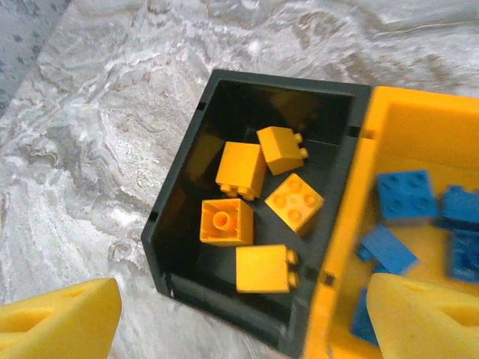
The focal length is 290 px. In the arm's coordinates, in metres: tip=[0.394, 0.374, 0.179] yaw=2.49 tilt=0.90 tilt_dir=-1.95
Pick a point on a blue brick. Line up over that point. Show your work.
Blue brick: at (406, 198)
Going straight down, the gripper lands at: (288, 296)
Error right in the image ≈ 0.076 m
Error up in the image ≈ 0.058 m
Image right, in the arm's axes = (cos(yaw), sin(yaw)) = (cos(2.49), sin(2.49)) = (-0.795, 0.606)
Image up, in the arm's axes = (-sin(yaw), cos(yaw)) = (-0.606, -0.795)
Move = error right × image right + error up × image up = 0.076 × (-0.795, 0.606) + 0.058 × (-0.606, -0.795) = (-0.096, 0.000) m
New position = tip + move = (0.394, 0.374) + (-0.096, 0.000) = (0.298, 0.374) m
Length of the move = √((-0.096)² + 0.000²) = 0.096 m
Lined up already (within 0.02 m)? 0.096 ≥ 0.02, so no
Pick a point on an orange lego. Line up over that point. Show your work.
Orange lego: at (242, 171)
Going straight down, the gripper lands at: (288, 296)
Error right in the image ≈ -0.037 m
Error up in the image ≈ 0.099 m
Image right, in the arm's axes = (cos(yaw), sin(yaw)) = (cos(2.49), sin(2.49)) = (-0.795, 0.606)
Image up, in the arm's axes = (-sin(yaw), cos(yaw)) = (-0.606, -0.795)
Move = error right × image right + error up × image up = -0.037 × (-0.795, 0.606) + 0.099 × (-0.606, -0.795) = (-0.031, -0.101) m
New position = tip + move = (0.394, 0.374) + (-0.031, -0.101) = (0.363, 0.273) m
Length of the move = √((-0.031)² + (-0.101)²) = 0.106 m
Lined up already (within 0.02 m)? 0.106 ≥ 0.02, so no
